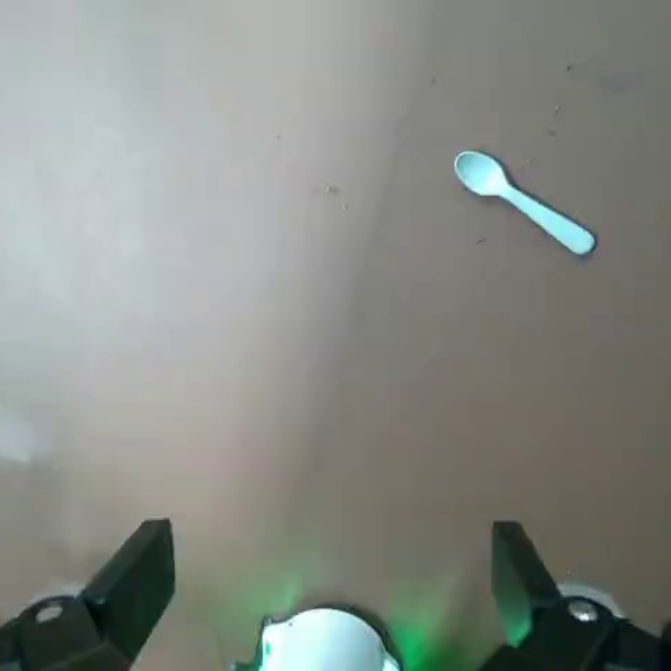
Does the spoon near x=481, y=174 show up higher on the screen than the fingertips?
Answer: Yes.
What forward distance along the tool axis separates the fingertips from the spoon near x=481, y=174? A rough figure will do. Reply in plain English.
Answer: 382 millimetres from the fingertips.
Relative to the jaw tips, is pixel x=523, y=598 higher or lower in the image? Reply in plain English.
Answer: Pixel x=523, y=598 is lower in the image.
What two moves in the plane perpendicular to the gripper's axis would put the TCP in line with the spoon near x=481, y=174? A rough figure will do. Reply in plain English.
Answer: The gripper should go 116 millimetres right and 168 millimetres up.
